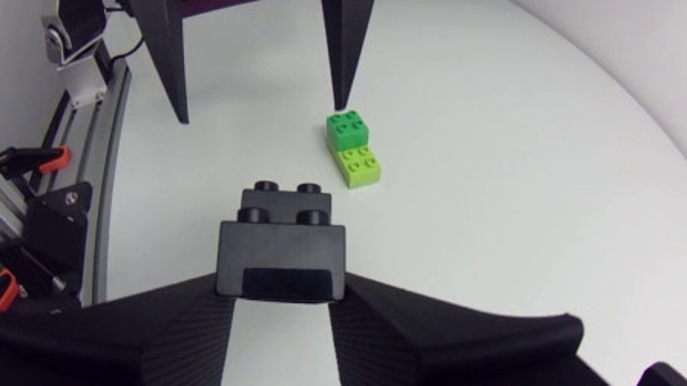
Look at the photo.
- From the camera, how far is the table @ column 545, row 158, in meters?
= 0.365
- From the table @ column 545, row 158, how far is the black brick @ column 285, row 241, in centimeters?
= 38.3
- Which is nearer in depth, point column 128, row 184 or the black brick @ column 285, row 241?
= black brick @ column 285, row 241
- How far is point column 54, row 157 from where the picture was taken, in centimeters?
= 27.0
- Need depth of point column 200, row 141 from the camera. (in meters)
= 0.361
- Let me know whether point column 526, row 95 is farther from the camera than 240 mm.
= Yes
